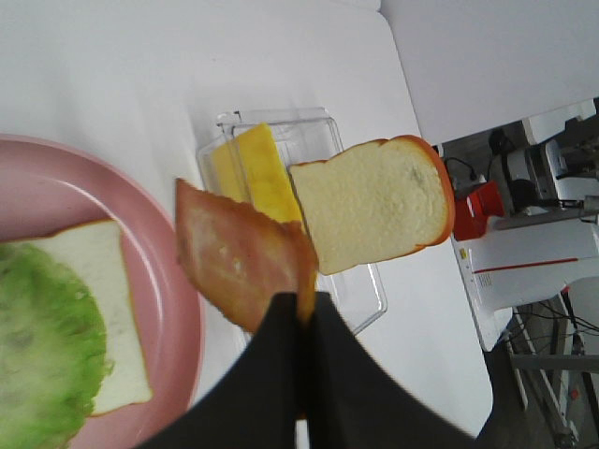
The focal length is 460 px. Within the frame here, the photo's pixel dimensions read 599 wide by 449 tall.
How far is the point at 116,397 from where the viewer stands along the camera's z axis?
9.95 inches

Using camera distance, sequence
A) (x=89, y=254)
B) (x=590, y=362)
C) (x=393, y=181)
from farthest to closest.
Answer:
(x=590, y=362), (x=393, y=181), (x=89, y=254)

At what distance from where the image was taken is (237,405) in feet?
0.229

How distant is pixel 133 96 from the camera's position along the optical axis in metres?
0.329

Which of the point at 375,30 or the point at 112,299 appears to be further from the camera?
the point at 375,30

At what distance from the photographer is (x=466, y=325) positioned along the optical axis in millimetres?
653

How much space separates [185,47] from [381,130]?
0.952ft

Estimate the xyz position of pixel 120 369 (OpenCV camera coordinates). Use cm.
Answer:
(-9.8, 9.1, 25.7)

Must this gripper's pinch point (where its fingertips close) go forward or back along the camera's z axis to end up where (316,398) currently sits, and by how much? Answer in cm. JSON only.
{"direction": "back", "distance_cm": 3.6}

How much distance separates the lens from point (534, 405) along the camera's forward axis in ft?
9.779

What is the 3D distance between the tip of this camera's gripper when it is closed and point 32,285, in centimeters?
16.6

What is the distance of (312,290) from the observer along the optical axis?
0.382ft

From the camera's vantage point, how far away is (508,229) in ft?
5.822

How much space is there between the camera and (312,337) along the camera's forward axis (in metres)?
0.095

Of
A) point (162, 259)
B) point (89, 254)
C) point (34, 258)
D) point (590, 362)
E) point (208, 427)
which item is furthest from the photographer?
point (590, 362)

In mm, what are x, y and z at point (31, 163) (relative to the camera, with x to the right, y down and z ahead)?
(-143, -22, 251)

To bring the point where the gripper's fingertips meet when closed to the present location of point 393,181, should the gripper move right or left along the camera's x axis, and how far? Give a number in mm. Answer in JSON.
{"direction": "right", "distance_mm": 78}

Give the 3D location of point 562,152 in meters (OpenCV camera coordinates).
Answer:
(1.345, -0.261, 2.366)

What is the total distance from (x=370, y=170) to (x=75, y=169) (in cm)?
22.1

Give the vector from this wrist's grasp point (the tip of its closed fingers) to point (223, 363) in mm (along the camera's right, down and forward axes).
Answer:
(-55, 85, 219)

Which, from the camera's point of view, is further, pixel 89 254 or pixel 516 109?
pixel 516 109

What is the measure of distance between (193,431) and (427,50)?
0.655m

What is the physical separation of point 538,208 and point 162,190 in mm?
2740

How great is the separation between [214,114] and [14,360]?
0.752ft

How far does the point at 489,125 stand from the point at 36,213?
545mm

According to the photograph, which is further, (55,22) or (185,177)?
(185,177)

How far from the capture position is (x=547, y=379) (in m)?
3.121
